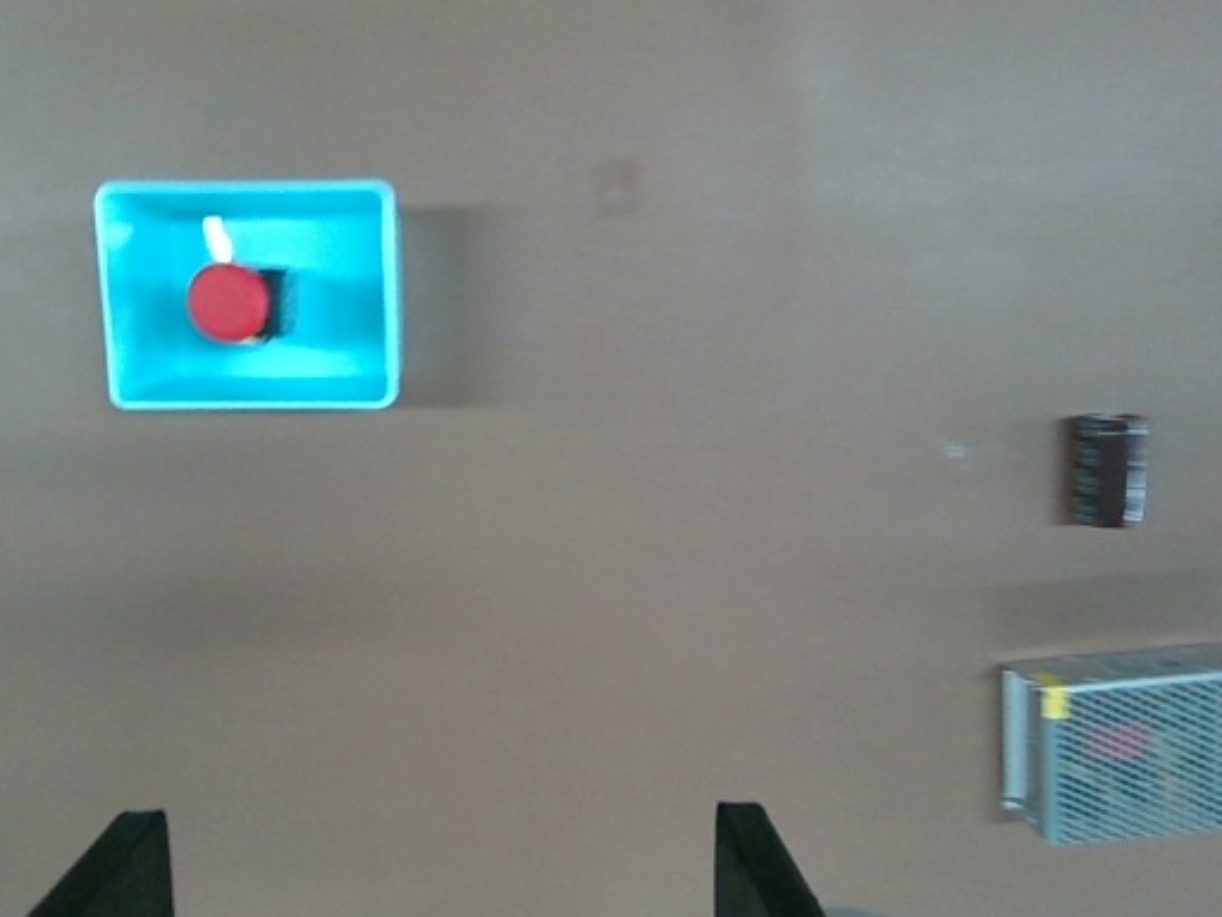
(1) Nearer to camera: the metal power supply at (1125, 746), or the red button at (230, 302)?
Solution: red button
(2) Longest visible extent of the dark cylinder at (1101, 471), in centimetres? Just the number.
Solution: 6.4
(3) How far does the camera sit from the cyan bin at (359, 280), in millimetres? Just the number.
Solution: 517
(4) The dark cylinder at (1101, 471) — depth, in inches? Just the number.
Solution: 20.1
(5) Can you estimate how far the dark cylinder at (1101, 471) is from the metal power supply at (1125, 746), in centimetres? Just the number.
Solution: 16.0
